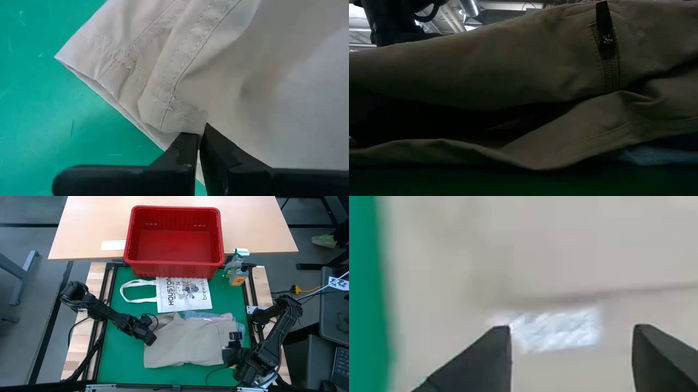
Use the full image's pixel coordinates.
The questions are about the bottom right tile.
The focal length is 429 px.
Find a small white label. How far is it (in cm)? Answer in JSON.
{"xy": [546, 329], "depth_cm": 29.3}
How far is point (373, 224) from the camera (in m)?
0.268
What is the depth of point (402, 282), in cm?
27.3
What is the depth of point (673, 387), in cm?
8.4
